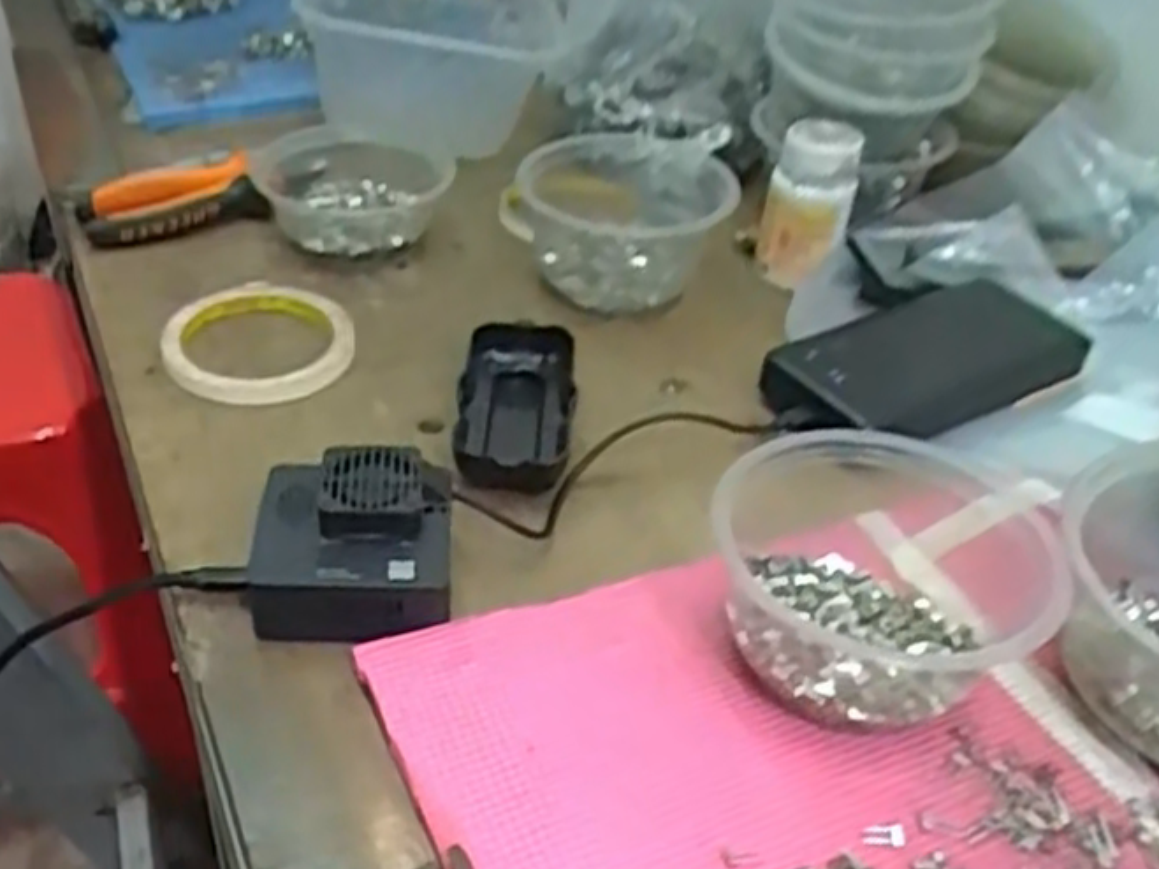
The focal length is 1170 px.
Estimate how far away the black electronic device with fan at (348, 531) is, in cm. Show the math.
Edges: (251, 543), (451, 543)
Actual size ≈ 8.0 cm
Size in pixels = 451 - 251 = 200 px
Distance from the camera = focal length · actual size / size in pixels = 1170 · 8.0 / 200 = 46.8 cm
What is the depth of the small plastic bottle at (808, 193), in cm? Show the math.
Edges: (830, 120), (785, 289)
Actual size ≈ 9.6 cm
Size in pixels = √((830 - 785)² + (289 - 120)²) = 175 px
Distance from the camera = focal length · actual size / size in pixels = 1170 · 9.6 / 175 = 64.2 cm
